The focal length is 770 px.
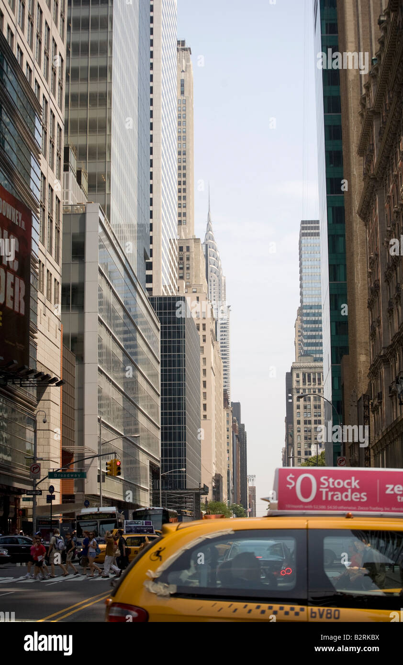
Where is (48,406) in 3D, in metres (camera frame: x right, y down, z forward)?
(-12.18, 5.87, 61.41)

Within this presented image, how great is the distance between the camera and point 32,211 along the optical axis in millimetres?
54312

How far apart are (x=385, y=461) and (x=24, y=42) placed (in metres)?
38.5

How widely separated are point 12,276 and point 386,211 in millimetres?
24805

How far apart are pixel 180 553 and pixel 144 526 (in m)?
42.0

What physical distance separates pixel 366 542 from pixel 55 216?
202 feet

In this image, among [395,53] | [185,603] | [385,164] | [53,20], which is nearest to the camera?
[185,603]

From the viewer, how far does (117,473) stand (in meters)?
44.9

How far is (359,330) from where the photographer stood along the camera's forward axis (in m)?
68.1

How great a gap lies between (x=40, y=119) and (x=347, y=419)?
41.4 m

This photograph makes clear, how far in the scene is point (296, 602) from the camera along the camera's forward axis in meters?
5.24

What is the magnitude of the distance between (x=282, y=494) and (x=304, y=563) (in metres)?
0.68

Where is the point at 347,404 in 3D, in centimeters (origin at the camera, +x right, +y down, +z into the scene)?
(1477, 728, 7812)

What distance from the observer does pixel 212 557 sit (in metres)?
5.59

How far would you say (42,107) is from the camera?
61656mm

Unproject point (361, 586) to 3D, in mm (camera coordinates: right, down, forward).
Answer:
(1123, 1790, 5441)

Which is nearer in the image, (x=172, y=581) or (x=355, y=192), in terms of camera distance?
(x=172, y=581)

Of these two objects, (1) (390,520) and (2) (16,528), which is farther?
(2) (16,528)

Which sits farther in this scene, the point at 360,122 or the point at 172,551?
the point at 360,122

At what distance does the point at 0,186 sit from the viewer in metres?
43.9

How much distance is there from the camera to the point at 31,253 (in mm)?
52156

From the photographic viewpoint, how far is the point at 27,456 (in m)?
55.0

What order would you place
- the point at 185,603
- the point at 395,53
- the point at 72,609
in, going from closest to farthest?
the point at 185,603
the point at 72,609
the point at 395,53
